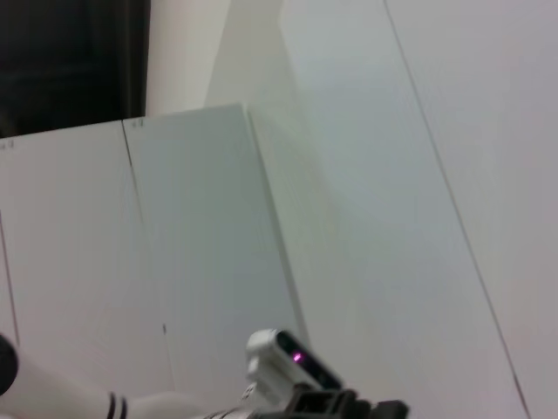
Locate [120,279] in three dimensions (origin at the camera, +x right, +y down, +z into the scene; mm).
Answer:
(-460, 192, 1487)

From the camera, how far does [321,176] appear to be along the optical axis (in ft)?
3.794

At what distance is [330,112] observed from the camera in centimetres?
105.7

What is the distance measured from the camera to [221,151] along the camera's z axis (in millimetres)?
1593

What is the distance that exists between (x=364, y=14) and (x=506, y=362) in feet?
1.887

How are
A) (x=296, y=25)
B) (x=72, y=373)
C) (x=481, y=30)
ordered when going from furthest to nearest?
1. (x=72, y=373)
2. (x=296, y=25)
3. (x=481, y=30)

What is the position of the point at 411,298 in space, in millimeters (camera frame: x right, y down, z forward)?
(212, 148, 890)

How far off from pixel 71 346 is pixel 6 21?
4121mm

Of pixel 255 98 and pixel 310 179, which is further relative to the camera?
pixel 255 98

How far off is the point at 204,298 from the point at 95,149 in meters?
0.544

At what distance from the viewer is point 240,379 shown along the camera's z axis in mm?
1450

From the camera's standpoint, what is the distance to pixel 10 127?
5115 millimetres

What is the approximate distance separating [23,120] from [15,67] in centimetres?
52.5

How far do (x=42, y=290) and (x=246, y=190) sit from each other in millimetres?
627

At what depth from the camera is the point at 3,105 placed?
5036 mm

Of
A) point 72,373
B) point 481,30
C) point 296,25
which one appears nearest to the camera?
point 481,30

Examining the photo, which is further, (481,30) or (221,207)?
(221,207)

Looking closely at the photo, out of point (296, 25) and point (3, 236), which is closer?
point (296, 25)

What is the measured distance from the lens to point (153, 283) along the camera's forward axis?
1.492 metres

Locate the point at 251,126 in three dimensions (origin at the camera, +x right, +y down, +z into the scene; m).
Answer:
(-0.101, -0.257, 1.596)

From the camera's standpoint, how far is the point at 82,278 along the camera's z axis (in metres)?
1.481

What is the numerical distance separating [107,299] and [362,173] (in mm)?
864

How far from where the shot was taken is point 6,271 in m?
1.472
